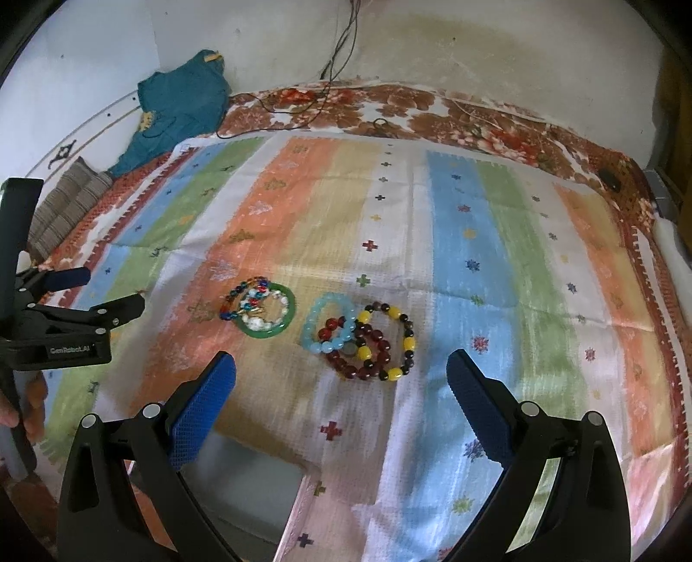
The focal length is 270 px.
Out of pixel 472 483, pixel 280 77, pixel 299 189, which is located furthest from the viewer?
pixel 280 77

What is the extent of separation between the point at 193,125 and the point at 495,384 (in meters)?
0.95

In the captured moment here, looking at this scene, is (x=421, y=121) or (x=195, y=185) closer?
(x=195, y=185)

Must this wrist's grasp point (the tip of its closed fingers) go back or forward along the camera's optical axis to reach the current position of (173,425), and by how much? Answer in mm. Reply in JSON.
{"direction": "back", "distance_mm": 70}

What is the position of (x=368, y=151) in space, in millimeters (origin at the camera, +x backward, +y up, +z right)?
(-525, 286, 49)

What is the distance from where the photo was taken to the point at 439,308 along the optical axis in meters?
0.29

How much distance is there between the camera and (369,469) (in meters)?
0.19

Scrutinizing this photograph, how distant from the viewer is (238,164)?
51.0 cm

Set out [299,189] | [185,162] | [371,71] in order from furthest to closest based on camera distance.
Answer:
[371,71]
[185,162]
[299,189]

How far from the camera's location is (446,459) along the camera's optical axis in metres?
0.19

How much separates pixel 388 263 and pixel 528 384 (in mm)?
229

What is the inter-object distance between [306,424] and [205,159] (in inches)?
25.58

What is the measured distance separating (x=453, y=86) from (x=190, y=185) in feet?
2.72

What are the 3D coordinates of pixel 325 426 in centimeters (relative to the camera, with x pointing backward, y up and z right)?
(-22.2, -13.4, -1.9)

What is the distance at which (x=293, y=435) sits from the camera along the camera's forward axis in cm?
21.7

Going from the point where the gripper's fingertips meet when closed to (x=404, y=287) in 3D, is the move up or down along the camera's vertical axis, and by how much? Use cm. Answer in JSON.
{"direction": "up", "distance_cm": 3.1}

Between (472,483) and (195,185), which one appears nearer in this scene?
(472,483)

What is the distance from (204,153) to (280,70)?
1.556 ft

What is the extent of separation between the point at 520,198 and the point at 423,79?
0.55m

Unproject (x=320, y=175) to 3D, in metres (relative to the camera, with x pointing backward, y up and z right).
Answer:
(-0.467, 0.201, -0.046)

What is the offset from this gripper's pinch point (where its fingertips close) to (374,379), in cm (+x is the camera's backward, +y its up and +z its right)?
(-12.0, -5.8, 2.7)

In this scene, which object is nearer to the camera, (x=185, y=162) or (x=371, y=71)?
(x=185, y=162)

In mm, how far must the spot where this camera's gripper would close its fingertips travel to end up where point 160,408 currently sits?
90

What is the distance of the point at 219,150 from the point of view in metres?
0.58

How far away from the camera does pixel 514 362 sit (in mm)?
247

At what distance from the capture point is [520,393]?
0.23 metres

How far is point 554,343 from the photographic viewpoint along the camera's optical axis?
0.833 feet
